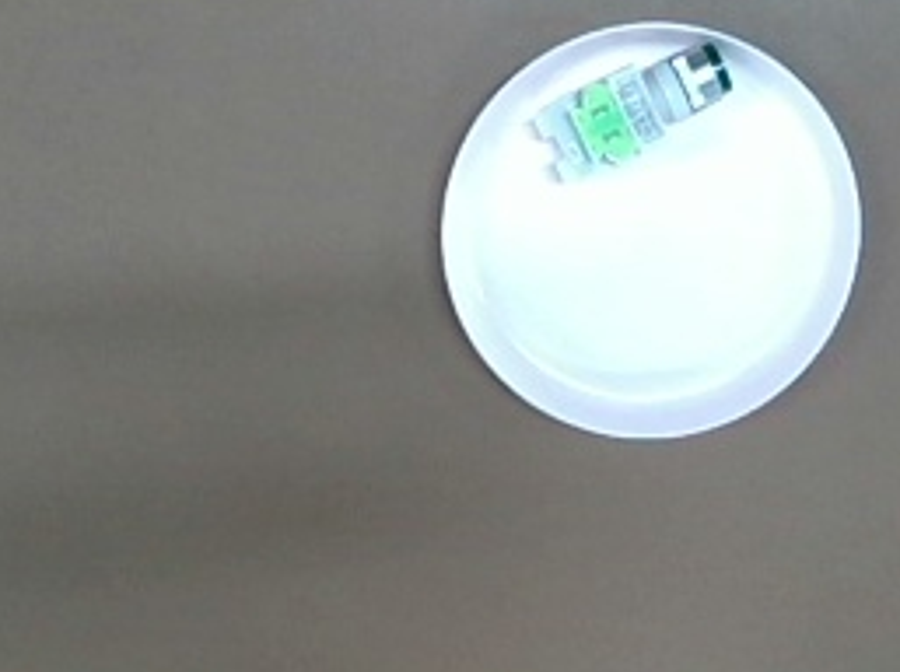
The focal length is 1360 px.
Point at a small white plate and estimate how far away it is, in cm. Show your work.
Location: (649, 295)
Edges: (442, 229), (859, 229)
Apparent size = 859 - 442 = 417 px
Physical size ~ 18.5 cm
Depth = focal length * physical size / apparent size = 1360 * 18.5 / 417 = 60.3 cm
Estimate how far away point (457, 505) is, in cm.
63.8
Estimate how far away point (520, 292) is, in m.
0.62
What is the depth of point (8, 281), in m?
0.62
